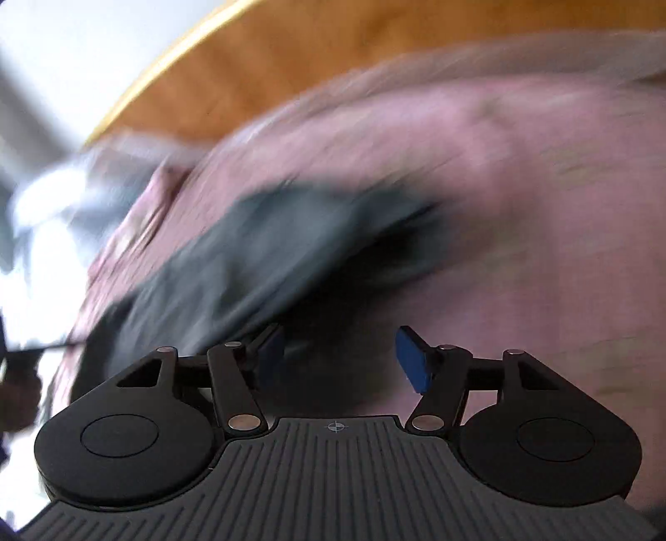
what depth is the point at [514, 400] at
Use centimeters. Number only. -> 6.3
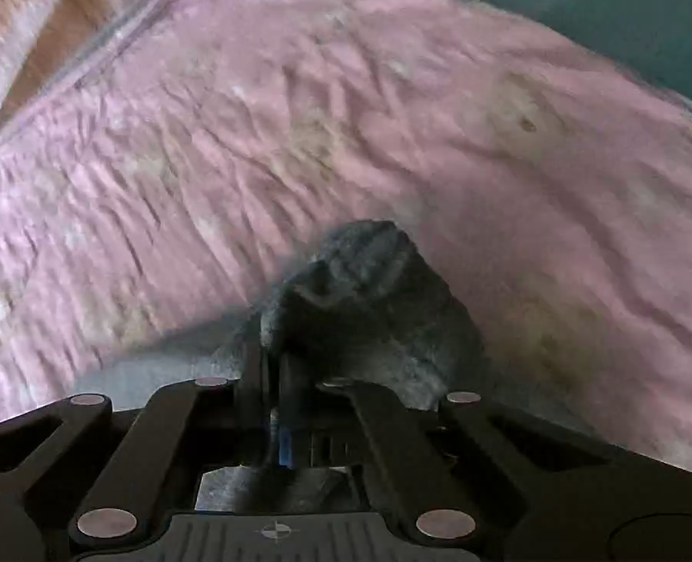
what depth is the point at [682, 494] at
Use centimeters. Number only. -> 6.3
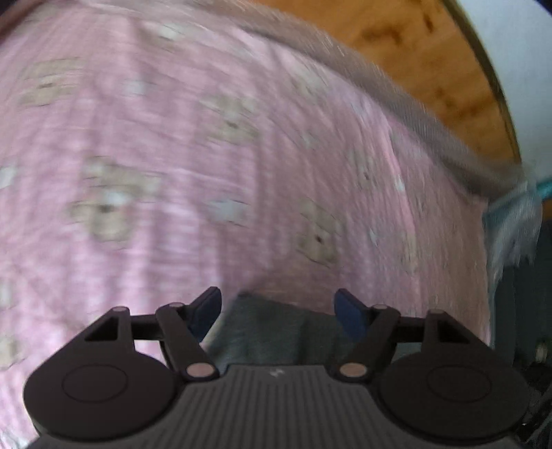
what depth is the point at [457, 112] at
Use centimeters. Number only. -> 35.5
